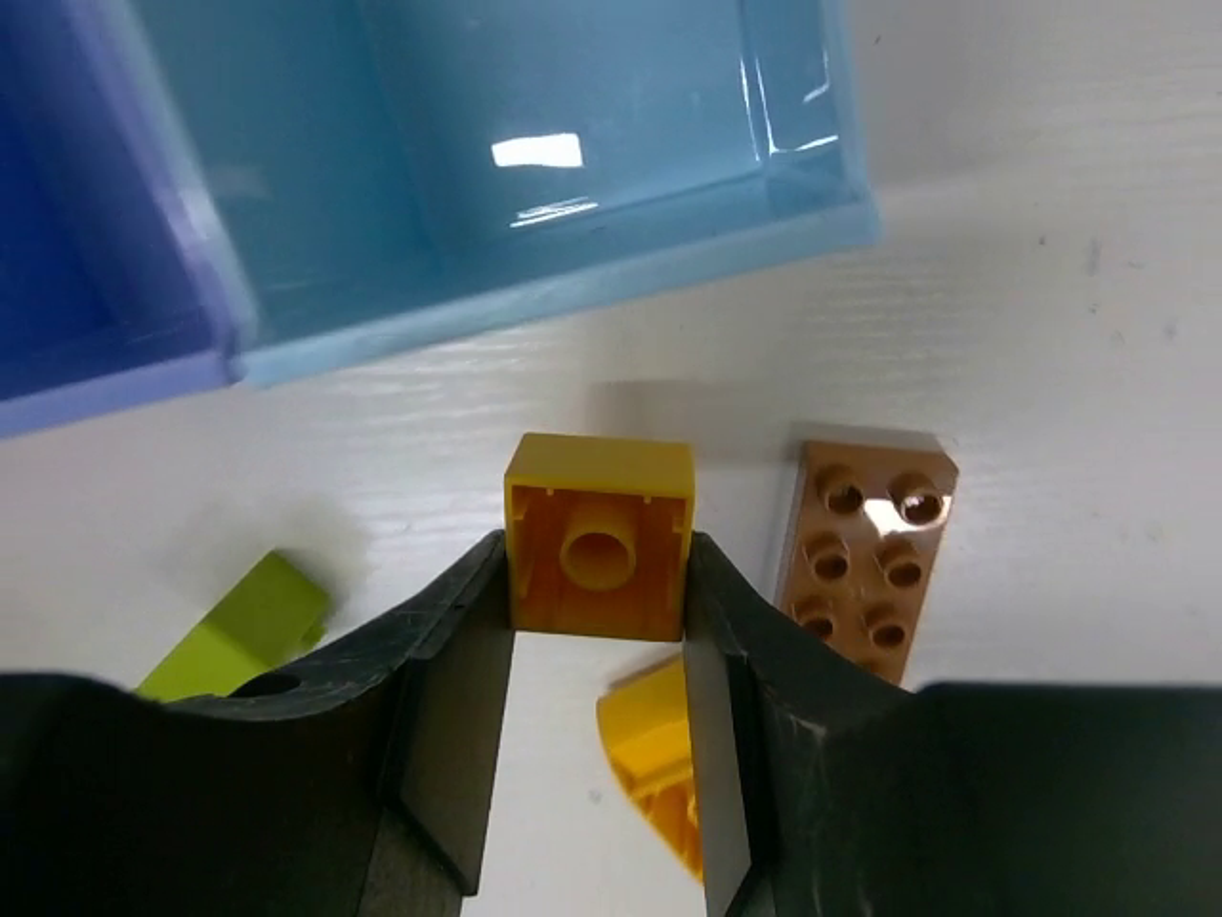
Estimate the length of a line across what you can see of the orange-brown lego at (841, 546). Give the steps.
True size ≈ 3.1 cm
Opposite edges: (786, 535), (932, 564)
Size in pixels = √((932 − 786)² + (564 − 535)²) = 149 px
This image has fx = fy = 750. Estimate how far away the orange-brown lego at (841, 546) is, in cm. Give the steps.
Distance = focal length × true size / size in pixels = 750 × 3.1 / 149 = 15.6 cm
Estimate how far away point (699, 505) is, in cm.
17.2
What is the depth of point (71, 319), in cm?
13.7
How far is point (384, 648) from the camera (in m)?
0.09
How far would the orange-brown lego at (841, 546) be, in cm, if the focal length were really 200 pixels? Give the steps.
Distance = focal length × true size / size in pixels = 200 × 3.1 / 149 = 4.2 cm
